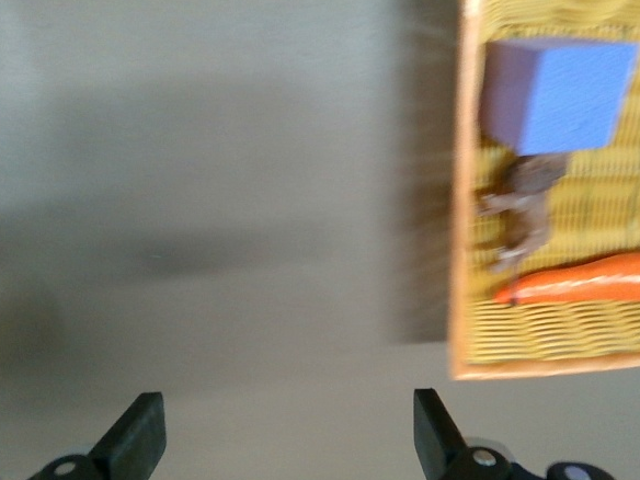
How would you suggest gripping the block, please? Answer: Gently, by two opposite flat sides.
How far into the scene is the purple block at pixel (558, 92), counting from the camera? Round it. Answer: Roughly 24 cm
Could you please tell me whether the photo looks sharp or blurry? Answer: Somewhat blurry, especially around the basket.
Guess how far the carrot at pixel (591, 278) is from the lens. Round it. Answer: Roughly 35 cm
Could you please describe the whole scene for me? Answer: A yellow woven basket with an orange-brown rim sits on a plain grey surface and is cut off by the right edge of the photo. Inside it are a blue-purple block, a small brownish-grey figure that may be a toy animal, and an orange carrot-like object. Two black gripper fingers reach in from the bottom edge.
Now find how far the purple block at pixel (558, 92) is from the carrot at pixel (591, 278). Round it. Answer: Roughly 18 cm
